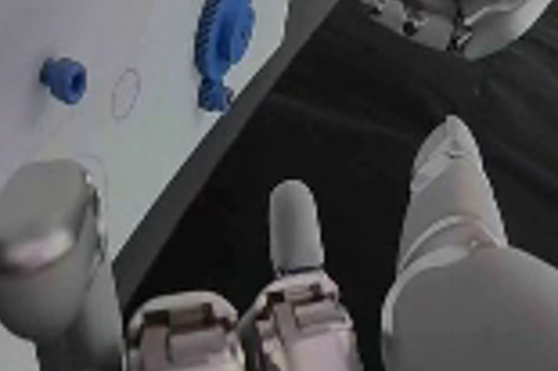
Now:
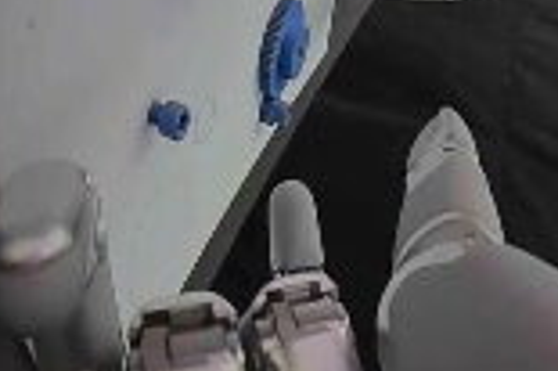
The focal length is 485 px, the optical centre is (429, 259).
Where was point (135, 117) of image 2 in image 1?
[25, 74]
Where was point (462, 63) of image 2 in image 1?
[431, 72]
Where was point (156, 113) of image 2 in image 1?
[48, 72]
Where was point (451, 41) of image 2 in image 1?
[424, 51]
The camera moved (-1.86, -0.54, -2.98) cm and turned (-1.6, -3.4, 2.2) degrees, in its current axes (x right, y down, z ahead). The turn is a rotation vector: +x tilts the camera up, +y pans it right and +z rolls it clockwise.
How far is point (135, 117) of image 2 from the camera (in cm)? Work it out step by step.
Match in image 1: (25, 74)
Lens distortion: too large to triangulate
Estimated depth ~ 16.4 cm
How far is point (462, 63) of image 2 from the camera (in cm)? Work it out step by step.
Match in image 1: (431, 72)
Lens distortion: too large to triangulate
Estimated depth ~ 123.2 cm
